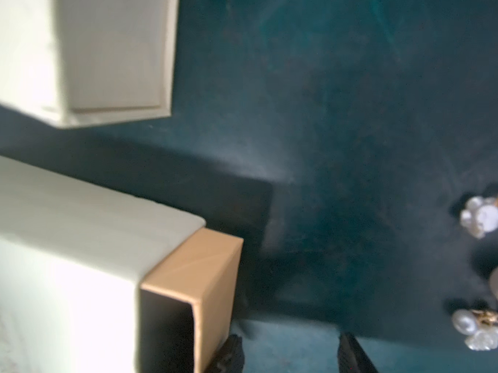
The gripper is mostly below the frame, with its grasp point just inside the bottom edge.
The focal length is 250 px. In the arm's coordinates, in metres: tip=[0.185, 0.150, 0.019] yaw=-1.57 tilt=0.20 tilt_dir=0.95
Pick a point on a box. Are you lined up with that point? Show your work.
Box: pixel (72, 60)
Spot straight below the gripper: (286, 325)
Gap right in the picture ≈ -0.040 m
Gap up in the picture ≈ 0.090 m
Picture right, in the arm's axes = (cos(yaw), sin(yaw)) = (cos(-1.57), sin(-1.57)) = (0.001, -1.000)
Picture up, in the arm's axes = (-sin(yaw), cos(yaw)) = (1.000, 0.001)
Move = gap right × picture right + gap up × picture up = -0.040 × (0.001, -1.000) + 0.090 × (1.000, 0.001) = (0.090, 0.040) m
Goal = tip + move = (0.185, 0.150) + (0.090, 0.040) = (0.275, 0.190) m
Distance to move = √(0.090² + 0.040²) = 0.098 m
Lined up (within 0.02 m)? 0.098 ≥ 0.02, so no
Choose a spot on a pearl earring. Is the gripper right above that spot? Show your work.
Pearl earring: pixel (481, 215)
Spot straight below the gripper: (286, 325)
Gap right in the picture ≈ 0.060 m
Gap up in the picture ≈ 0.054 m
Picture right, in the arm's axes = (cos(yaw), sin(yaw)) = (cos(-1.57), sin(-1.57)) = (0.001, -1.000)
Picture up, in the arm's axes = (-sin(yaw), cos(yaw)) = (1.000, 0.001)
Move = gap right × picture right + gap up × picture up = 0.060 × (0.001, -1.000) + 0.054 × (1.000, 0.001) = (0.054, -0.060) m
Goal = tip + move = (0.185, 0.150) + (0.054, -0.060) = (0.239, 0.090) m
Distance to move = √(0.054² + (-0.060)²) = 0.081 m
Lined up (within 0.02 m)? 0.081 ≥ 0.02, so no
